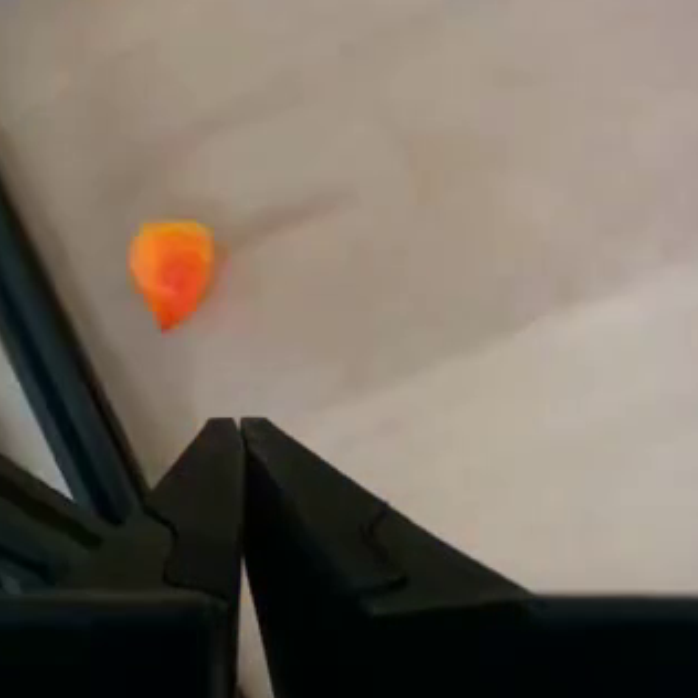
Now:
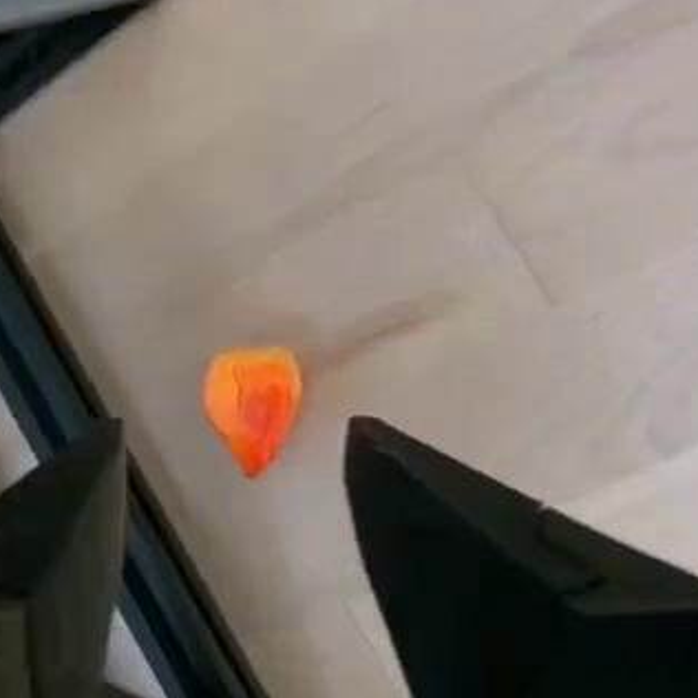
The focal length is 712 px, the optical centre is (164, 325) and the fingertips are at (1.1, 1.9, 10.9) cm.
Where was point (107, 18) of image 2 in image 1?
out of view
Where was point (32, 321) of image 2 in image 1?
out of view
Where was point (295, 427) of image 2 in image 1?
[206, 295]
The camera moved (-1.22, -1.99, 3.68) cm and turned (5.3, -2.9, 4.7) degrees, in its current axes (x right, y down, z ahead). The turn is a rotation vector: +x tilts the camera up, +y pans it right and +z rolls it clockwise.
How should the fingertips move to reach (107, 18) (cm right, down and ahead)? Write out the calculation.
In image 1: out of view, so can't triangulate
Depth by eye ~ 22.7 cm
Right of the camera = (x - centre x) * depth / focal length = (107 - 164) * 22.7 / 712 = -1.8 cm
Down from the camera = (y - centre y) * depth / focal length = (18 - 325) * 22.7 / 712 = -9.8 cm
Offset = (right, down, depth) - fingertips = (-1.8, -9.8, 22.7) - (1.1, 1.9, 10.9) = (-2.9, -11.7, 11.8) cm
Between the fingers? no
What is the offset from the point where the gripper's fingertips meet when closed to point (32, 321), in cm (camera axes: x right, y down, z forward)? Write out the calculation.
In image 1: out of view, so can't triangulate
Depth by eye ~ 23.2 cm
Right of the camera = (x - centre x) * depth / focal length = (32 - 164) * 23.2 / 712 = -4.3 cm
Down from the camera = (y - centre y) * depth / focal length = (321 - 325) * 23.2 / 712 = -0.1 cm
Offset = (right, down, depth) - fingertips = (-4.3, -0.1, 23.2) - (1.1, 1.9, 10.9) = (-5.4, -2.0, 12.3) cm
Between the fingers? no
